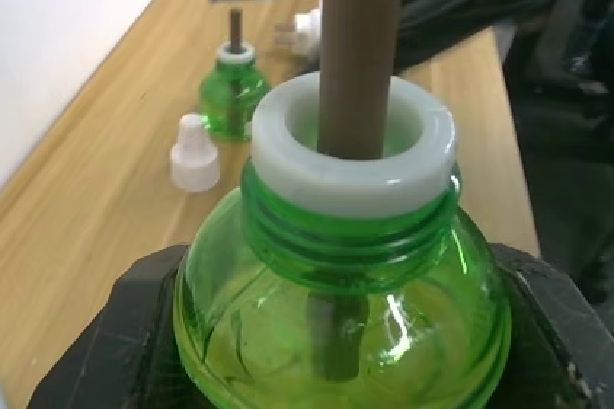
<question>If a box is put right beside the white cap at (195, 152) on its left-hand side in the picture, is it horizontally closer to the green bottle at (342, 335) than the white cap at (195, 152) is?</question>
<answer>No</answer>
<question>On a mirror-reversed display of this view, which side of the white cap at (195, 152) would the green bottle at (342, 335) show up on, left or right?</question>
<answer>Left</answer>
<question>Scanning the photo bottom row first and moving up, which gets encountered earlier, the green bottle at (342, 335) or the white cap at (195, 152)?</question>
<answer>The green bottle</answer>
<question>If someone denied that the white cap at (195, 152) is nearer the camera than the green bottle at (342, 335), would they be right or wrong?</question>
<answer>Right</answer>
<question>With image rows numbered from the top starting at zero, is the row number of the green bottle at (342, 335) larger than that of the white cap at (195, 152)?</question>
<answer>Yes</answer>
